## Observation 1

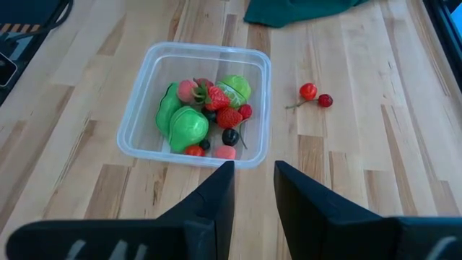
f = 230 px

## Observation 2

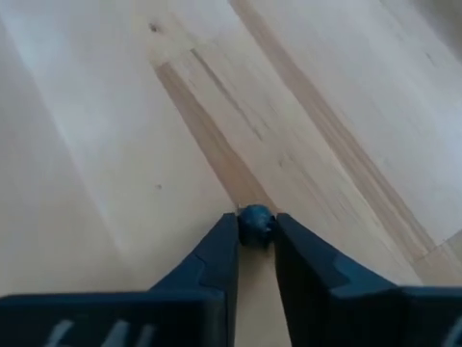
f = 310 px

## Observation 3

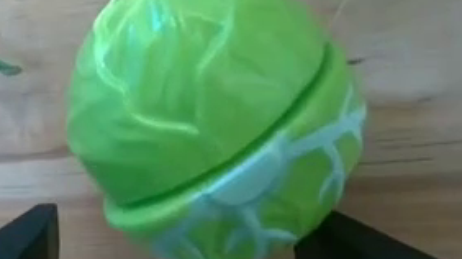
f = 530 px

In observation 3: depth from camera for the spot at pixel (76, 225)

122 mm.

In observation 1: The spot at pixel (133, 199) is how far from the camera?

302 mm.

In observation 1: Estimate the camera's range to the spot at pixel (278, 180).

95 mm.

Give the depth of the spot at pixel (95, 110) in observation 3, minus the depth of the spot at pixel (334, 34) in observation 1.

-373 mm.

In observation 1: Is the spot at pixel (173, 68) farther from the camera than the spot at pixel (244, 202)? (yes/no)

Yes.

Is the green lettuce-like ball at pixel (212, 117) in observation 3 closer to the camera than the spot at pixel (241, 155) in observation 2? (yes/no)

Yes.

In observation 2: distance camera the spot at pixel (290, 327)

84 mm.

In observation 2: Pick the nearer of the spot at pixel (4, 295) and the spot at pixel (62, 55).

The spot at pixel (4, 295).

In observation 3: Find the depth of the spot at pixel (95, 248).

123 mm.

